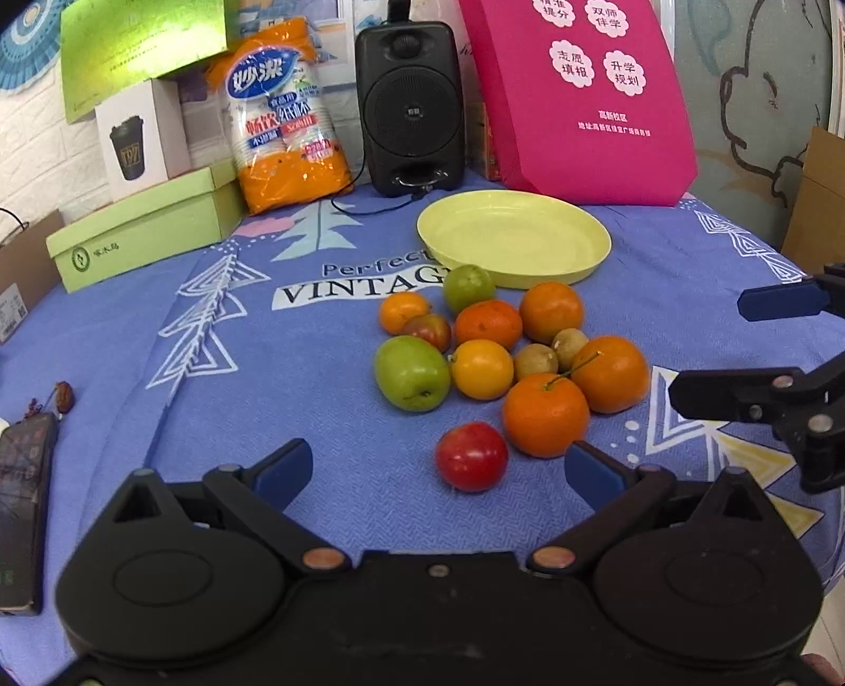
Operator: Was the camera aimed too far right to have the pink bag at x=581, y=94 centred?
Robot: No
Operator: If this photo were cropped to just its right half, would most of the pink bag at x=581, y=94 survive the crop?
Robot: Yes
